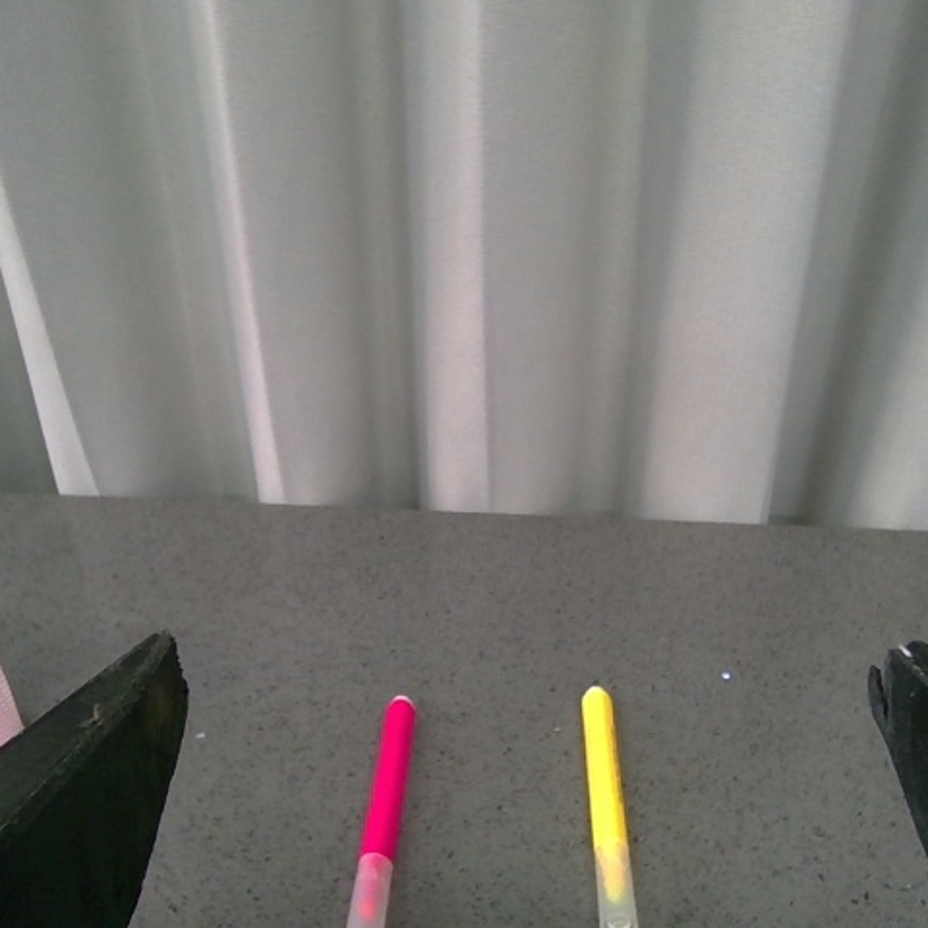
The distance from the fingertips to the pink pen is 29.8 cm.
